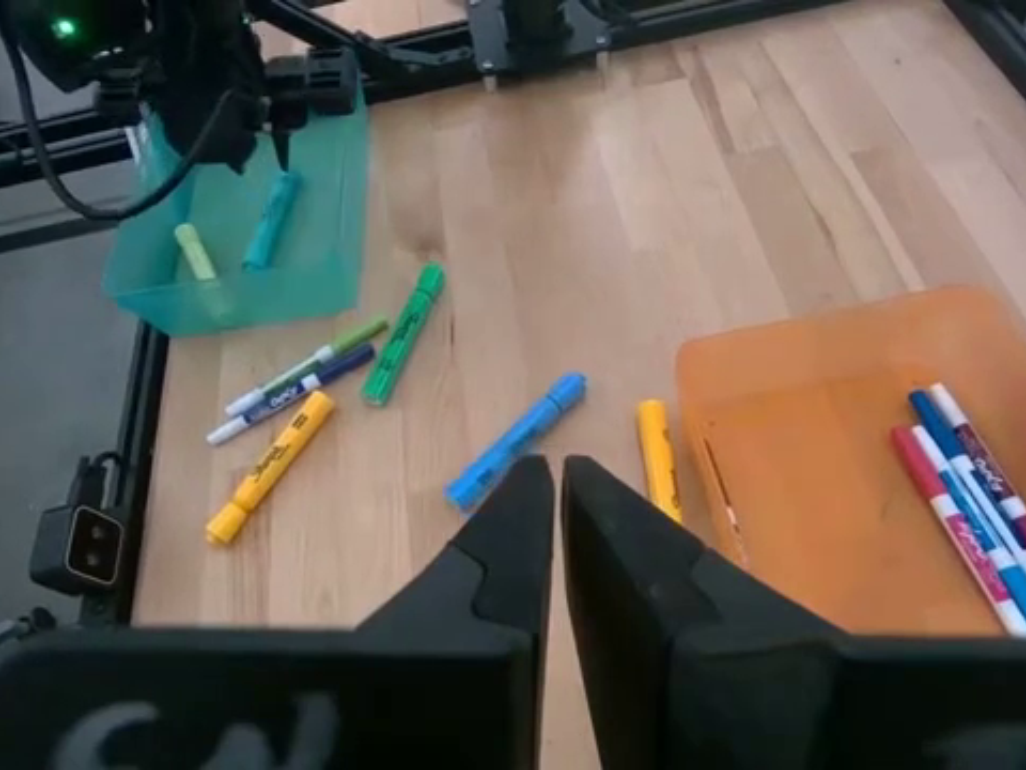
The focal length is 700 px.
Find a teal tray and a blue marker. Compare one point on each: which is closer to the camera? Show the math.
Teal tray: pixel (306, 287), depth ≈ 52.6 cm
Blue marker: pixel (458, 490), depth ≈ 45.0 cm
Compare the depths: 45.0 < 52.6
Answer: blue marker
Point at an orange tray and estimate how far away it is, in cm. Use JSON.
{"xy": [796, 386], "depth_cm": 45.0}
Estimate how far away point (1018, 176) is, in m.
0.514
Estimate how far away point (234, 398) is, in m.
0.532
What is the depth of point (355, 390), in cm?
51.5
